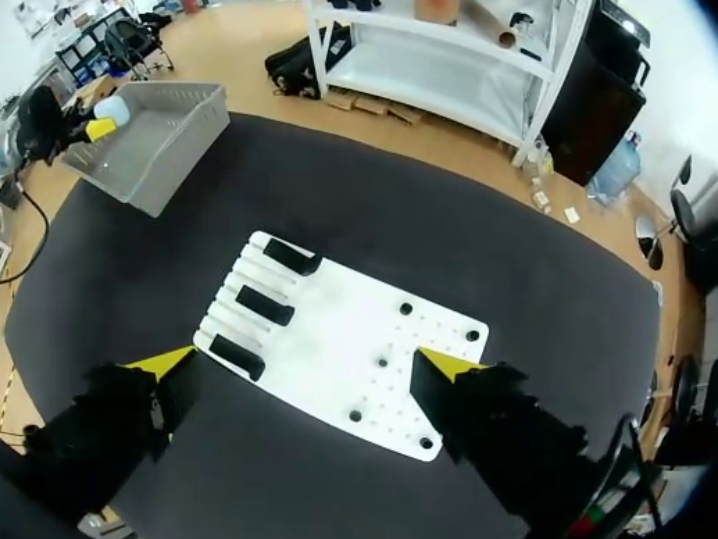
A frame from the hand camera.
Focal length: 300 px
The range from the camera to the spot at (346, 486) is two hundred forty-seven millimetres.
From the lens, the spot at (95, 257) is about three hundred twenty-eight millimetres away.
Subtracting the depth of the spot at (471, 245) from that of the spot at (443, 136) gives nine hundred ninety-one millimetres.
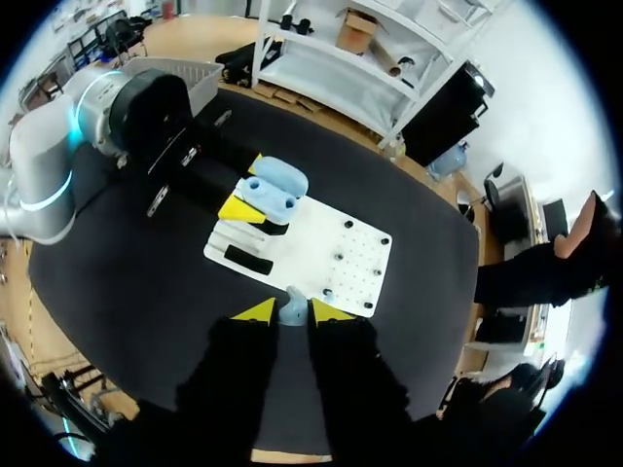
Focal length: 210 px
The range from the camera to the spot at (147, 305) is two hundred forty-one millimetres.
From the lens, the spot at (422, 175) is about one thousand four hundred seventy-six millimetres away.
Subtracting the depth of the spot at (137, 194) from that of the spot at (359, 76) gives one thousand eighty-five millimetres.
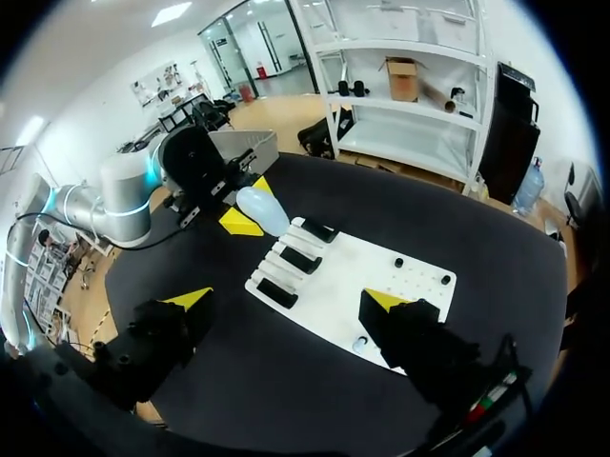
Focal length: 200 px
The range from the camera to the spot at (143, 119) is two thousand seven hundred thirty millimetres.
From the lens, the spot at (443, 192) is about three hundred seventeen millimetres away.
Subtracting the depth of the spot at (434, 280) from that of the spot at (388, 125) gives one thousand three hundred five millimetres.
